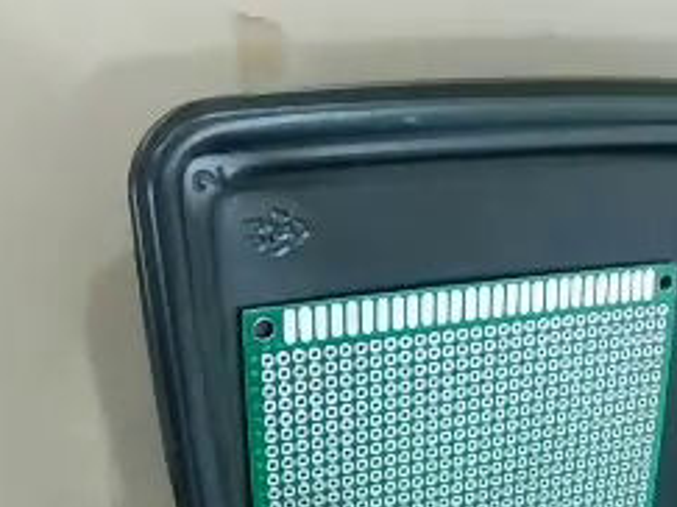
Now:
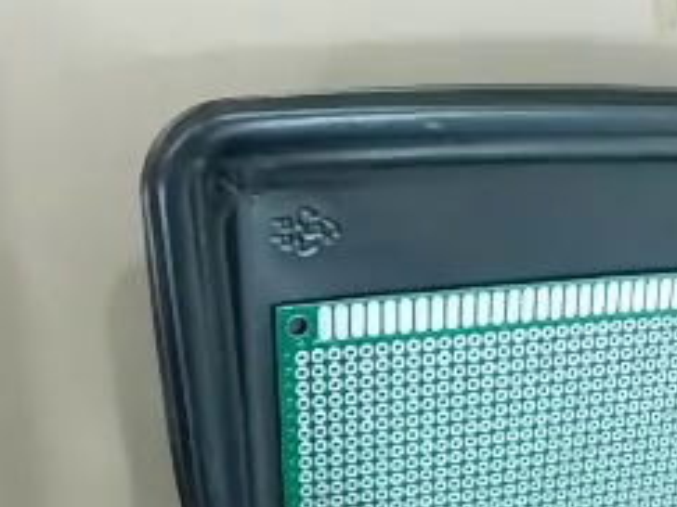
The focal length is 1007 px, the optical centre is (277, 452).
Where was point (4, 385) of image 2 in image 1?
out of view
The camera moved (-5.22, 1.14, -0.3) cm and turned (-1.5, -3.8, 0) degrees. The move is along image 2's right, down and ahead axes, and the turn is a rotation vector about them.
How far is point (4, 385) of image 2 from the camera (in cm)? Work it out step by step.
In image 1: out of view, so can't triangulate
Depth ≈ 14.1 cm
